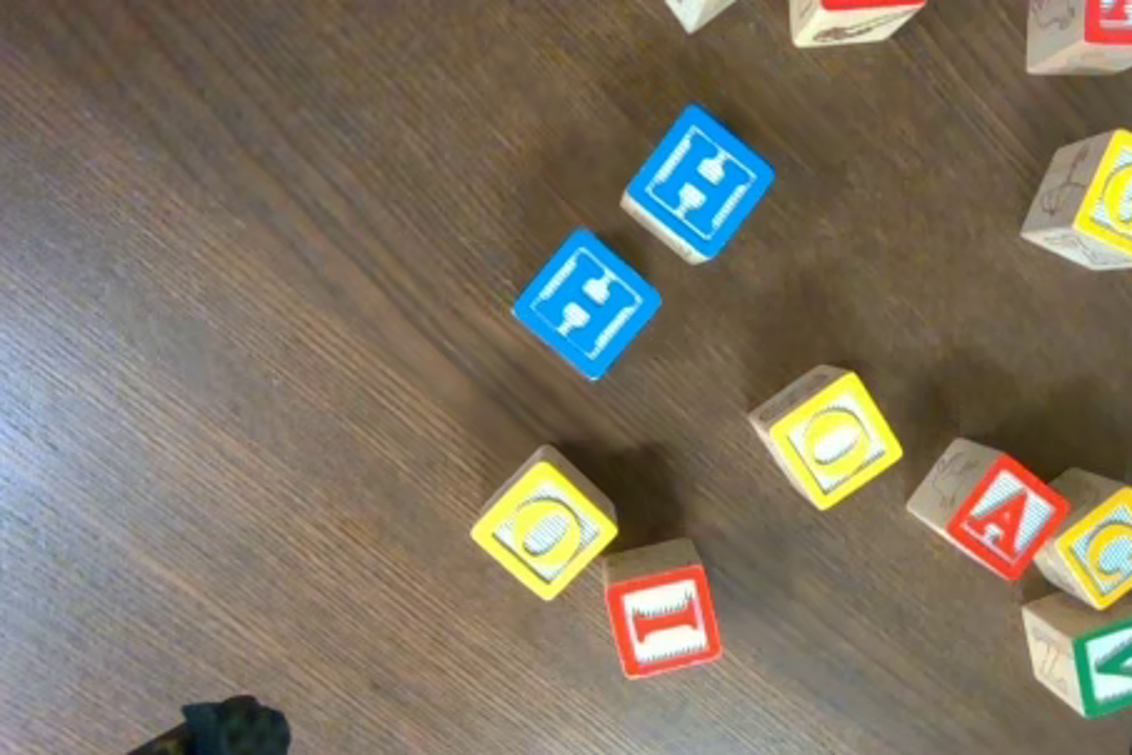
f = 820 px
camera frame: the location of the red-lettered cube @ (660, 596) relative to the block @ (543, 528), as left/right, up/down, forward/back distances? Measure in mm. No need to be exact.
=> 33 right / 20 down / 7 forward
With the gripper fingers opening to 62mm, is the red-lettered cube @ (660, 596) narrow enough to fit between them? Yes or no?
=> Yes
Is the measured width of the block @ (543, 528) below 22mm? Yes or no?
=> No
